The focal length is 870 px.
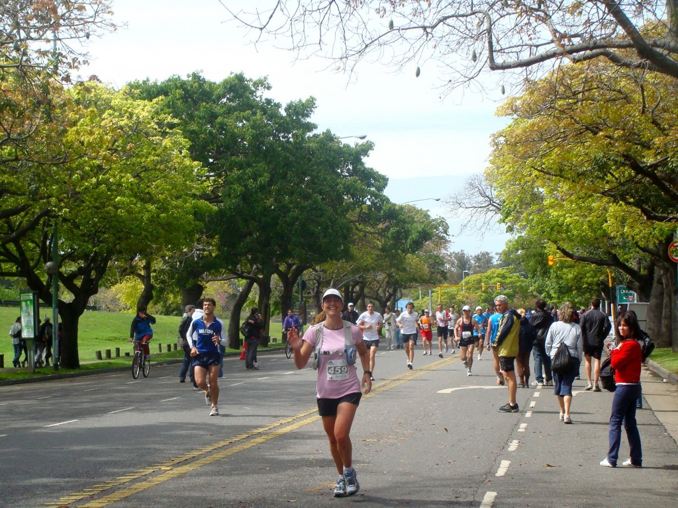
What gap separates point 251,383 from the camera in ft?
62.4

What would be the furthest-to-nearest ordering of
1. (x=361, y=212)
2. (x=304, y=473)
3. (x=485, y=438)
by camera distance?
(x=361, y=212) → (x=485, y=438) → (x=304, y=473)

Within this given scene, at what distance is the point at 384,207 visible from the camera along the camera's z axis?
4688 cm

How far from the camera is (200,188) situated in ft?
101

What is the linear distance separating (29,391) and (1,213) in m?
5.41

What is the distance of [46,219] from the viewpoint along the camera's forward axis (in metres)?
26.5

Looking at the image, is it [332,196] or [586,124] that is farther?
[332,196]

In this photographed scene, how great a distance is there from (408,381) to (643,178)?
665cm

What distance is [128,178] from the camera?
2530cm

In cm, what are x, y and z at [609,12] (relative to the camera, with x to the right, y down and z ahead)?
(317, -283, 1015)

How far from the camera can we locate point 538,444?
9.98 meters

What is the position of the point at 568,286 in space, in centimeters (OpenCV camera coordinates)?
(1677, 235, 6334)

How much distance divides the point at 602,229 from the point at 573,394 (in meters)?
14.9

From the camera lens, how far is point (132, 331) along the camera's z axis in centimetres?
2234

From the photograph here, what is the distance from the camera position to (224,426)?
37.9 ft

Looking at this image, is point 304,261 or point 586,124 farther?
point 304,261

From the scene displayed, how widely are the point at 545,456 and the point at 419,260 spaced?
60.7 meters

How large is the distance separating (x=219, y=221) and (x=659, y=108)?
2359 centimetres

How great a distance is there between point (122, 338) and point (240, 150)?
30416mm

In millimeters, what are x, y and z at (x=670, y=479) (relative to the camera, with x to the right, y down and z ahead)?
(3022, 2056, 7902)

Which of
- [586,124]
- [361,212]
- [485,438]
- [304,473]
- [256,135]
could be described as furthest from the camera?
[361,212]

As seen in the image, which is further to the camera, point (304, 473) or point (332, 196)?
point (332, 196)

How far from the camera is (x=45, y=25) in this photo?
52.3 feet
